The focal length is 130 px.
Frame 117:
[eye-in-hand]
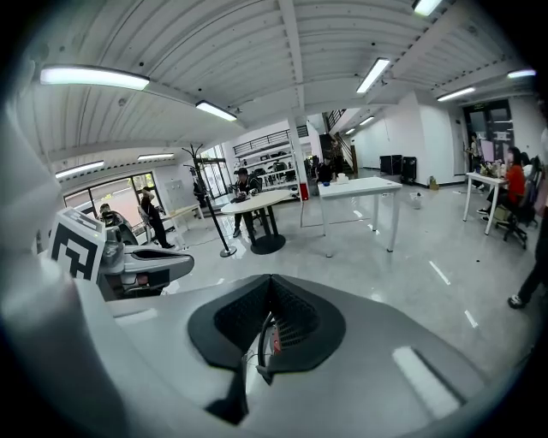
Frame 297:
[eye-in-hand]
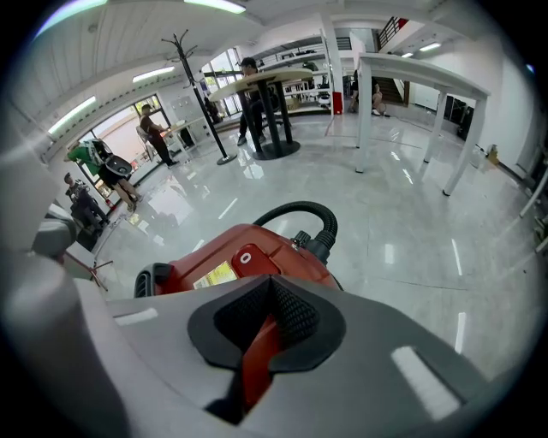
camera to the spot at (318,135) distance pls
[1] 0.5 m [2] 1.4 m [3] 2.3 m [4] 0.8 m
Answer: 2
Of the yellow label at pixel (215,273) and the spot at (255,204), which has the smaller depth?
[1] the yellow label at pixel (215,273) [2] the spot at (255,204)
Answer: 1
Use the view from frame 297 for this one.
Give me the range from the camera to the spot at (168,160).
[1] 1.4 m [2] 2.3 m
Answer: 2
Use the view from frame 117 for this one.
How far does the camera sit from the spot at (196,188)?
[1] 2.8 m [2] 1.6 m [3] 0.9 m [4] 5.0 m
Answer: 4
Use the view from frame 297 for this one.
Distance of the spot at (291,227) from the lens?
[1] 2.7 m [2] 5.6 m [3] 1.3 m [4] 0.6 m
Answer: 4
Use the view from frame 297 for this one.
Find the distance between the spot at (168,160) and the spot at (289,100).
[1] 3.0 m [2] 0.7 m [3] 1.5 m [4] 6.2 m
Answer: 1
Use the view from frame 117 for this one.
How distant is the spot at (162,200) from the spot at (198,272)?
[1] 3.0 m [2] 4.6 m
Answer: 2
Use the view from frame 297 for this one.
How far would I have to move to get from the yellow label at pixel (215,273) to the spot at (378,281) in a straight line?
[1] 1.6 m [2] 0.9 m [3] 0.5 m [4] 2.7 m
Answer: 3
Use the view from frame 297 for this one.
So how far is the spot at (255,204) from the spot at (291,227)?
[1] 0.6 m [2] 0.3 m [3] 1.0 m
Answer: 2
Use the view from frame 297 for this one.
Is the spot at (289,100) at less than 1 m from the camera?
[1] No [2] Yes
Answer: 1
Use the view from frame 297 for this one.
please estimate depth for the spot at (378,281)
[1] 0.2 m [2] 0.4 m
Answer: 2
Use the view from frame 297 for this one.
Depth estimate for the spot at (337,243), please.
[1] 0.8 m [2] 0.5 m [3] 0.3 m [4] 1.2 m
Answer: 2
